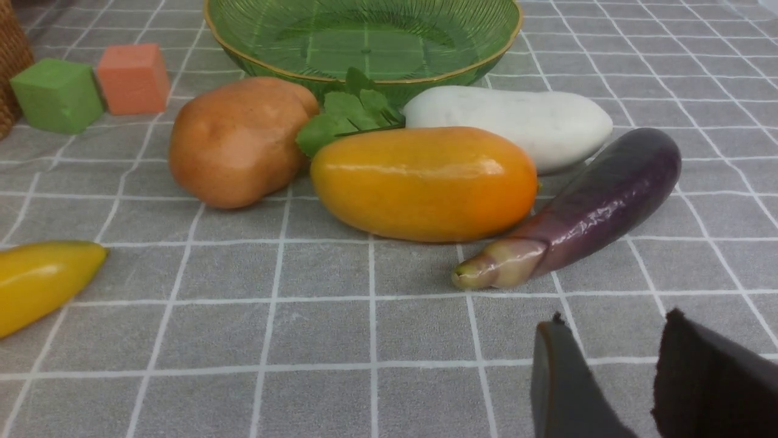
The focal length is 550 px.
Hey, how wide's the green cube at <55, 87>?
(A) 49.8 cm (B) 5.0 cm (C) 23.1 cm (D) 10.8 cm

B

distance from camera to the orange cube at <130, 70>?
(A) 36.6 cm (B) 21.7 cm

A

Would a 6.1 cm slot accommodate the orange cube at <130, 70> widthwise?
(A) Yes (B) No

A

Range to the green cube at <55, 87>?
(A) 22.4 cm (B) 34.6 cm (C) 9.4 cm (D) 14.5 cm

B

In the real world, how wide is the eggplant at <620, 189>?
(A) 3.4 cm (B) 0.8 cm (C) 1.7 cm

A

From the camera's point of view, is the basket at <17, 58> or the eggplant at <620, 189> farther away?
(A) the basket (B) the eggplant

A

